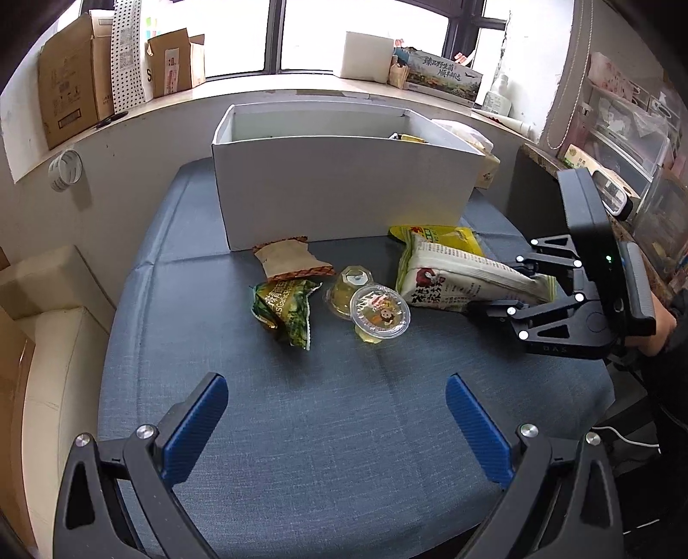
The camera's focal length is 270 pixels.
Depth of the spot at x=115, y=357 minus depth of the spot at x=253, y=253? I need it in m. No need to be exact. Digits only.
-0.09
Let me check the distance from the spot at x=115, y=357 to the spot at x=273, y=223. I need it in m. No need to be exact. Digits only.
0.20
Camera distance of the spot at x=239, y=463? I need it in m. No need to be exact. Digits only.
0.14
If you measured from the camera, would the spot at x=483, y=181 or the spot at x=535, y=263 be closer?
spot at x=535, y=263
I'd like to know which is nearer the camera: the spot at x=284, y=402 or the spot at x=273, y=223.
spot at x=284, y=402
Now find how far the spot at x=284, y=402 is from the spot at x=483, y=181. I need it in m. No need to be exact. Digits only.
0.52
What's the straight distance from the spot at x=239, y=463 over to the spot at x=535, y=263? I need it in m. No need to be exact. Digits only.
0.30
